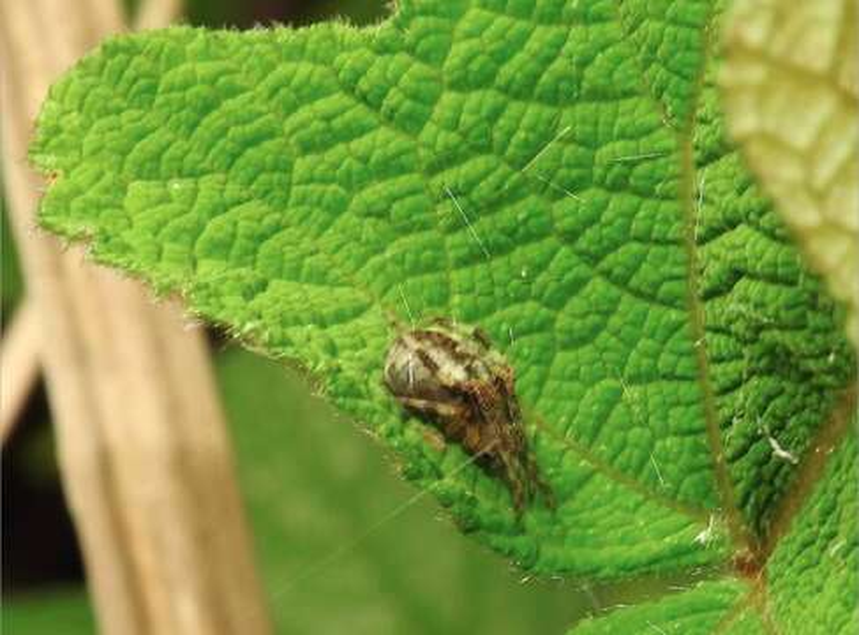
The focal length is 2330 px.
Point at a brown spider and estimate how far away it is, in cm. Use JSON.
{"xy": [466, 399], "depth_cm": 12.8}
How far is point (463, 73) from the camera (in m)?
0.124
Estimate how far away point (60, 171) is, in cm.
12.5
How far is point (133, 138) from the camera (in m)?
0.125
